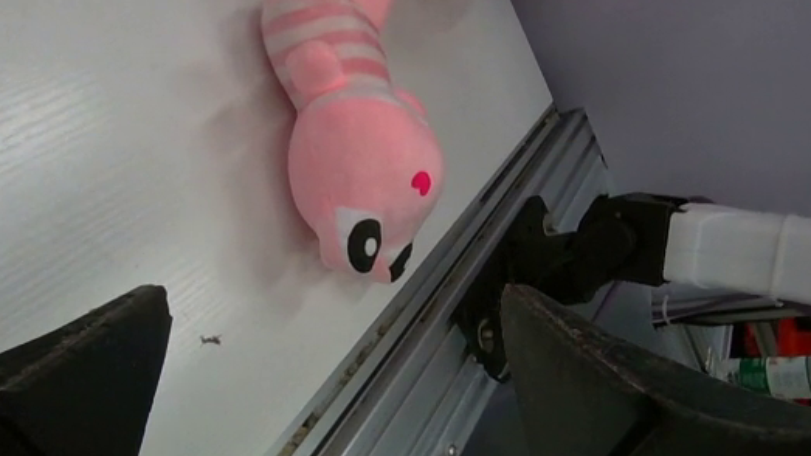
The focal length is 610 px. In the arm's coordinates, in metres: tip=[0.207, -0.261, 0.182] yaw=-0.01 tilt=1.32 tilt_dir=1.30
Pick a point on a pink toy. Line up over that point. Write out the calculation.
Pink toy: pixel (365, 158)
Where the gripper would land: (68, 356)
Gap right in the picture ≈ 0.109 m
Gap up in the picture ≈ 0.104 m
Picture right, in the arm's axes = (cos(yaw), sin(yaw)) = (cos(-0.01), sin(-0.01)) = (1.000, -0.010)
Picture up, in the arm's axes = (-sin(yaw), cos(yaw)) = (0.010, 1.000)
Move = gap right · picture right + gap up · picture up = 0.109 · (1.000, -0.010) + 0.104 · (0.010, 1.000) = (0.110, 0.103) m
Goal = tip + move = (0.207, -0.261) + (0.110, 0.103) = (0.317, -0.158) m
Length of the move = √(0.110² + 0.103²) = 0.151 m
Lined up before the move (within 0.02 m)? 0.151 ≥ 0.02, so no
